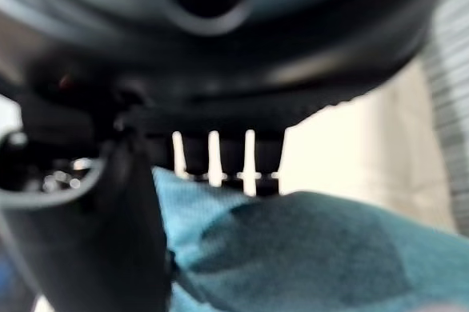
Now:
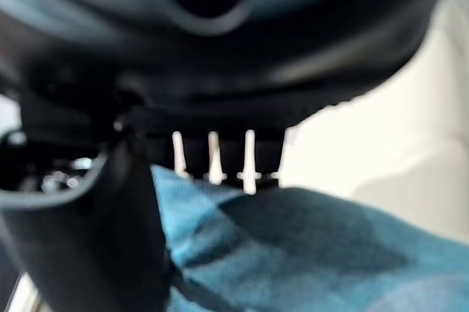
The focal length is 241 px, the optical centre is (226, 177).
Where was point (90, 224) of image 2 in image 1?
on the gripper
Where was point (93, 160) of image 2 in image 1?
on the gripper
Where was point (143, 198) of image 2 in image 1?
on the gripper
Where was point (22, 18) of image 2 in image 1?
on the gripper
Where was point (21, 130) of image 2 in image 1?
on the gripper
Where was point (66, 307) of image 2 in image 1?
on the gripper
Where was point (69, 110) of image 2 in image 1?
on the gripper
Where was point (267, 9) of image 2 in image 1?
on the gripper
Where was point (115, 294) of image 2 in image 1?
on the gripper
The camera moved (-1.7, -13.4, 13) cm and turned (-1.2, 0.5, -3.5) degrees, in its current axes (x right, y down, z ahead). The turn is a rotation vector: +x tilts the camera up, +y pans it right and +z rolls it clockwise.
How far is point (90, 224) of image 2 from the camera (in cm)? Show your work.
Same point in image 1: it moves with the camera, so can't triangulate
Estimated depth ≈ 5.5 cm
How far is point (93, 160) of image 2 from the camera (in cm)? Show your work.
Same point in image 1: it moves with the camera, so can't triangulate
Estimated depth ≈ 5.9 cm
